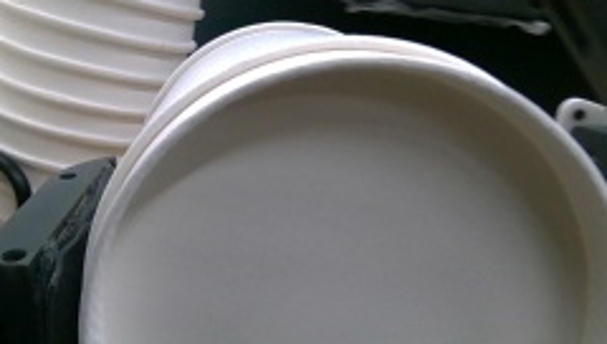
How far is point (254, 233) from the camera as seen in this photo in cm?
7.4

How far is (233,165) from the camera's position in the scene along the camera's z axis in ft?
0.237

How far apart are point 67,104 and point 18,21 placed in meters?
0.036

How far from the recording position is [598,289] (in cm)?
7.9

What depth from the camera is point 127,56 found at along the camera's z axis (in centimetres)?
20.8

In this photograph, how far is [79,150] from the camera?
21.2 centimetres

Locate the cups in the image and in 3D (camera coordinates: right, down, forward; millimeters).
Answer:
[357, 274], at (7, 14, 76)

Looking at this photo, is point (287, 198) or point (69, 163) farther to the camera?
point (69, 163)

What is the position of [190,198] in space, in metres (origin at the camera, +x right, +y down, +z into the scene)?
(-0.015, 0.004, 0.072)

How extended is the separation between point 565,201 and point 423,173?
0.020 m

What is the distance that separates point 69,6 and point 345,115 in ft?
0.528

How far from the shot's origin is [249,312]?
7.5cm

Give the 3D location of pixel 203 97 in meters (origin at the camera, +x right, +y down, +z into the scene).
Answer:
(-0.013, -0.009, 0.069)

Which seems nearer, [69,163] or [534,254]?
[534,254]

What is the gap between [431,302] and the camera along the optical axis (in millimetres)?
78

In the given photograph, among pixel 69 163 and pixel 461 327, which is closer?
pixel 461 327

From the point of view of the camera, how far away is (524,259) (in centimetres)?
7.9
